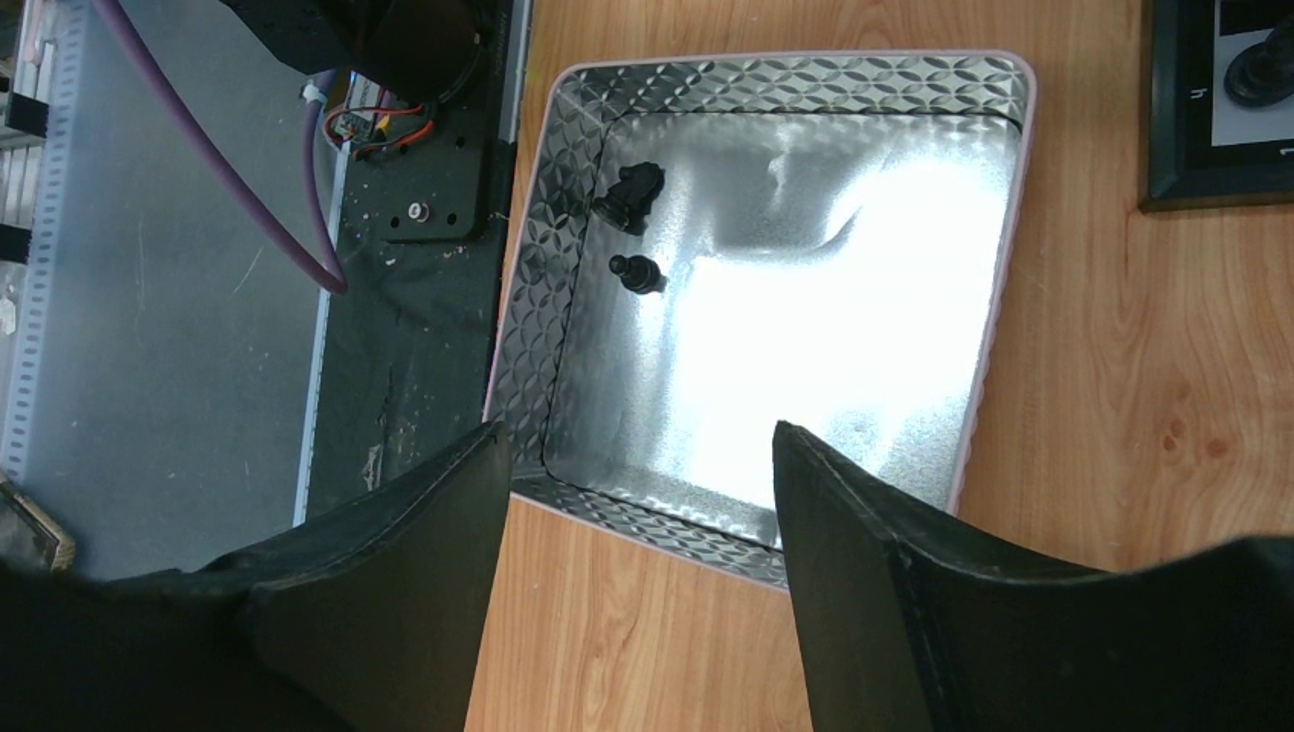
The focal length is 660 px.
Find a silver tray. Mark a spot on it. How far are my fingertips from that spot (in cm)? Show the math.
Where the fingertips would meet: pixel (614, 441), depth ~ 14.9 cm
Silver tray: pixel (829, 232), depth ~ 25.2 cm
Ahead = object depth - fingertip depth = 25.2 - 14.9 = 10.3 cm
Right of the fingertips ~ 7.9 cm
Down from the fingertips ~ -6.8 cm
Distance = sqrt(ahead**2 + right**2 + down**2) = sqrt(10.3**2 + 7.9**2 + (-6.8)**2) = 14.7 cm
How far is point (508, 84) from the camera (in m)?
0.329
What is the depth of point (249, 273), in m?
0.413
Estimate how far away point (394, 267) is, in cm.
35.5
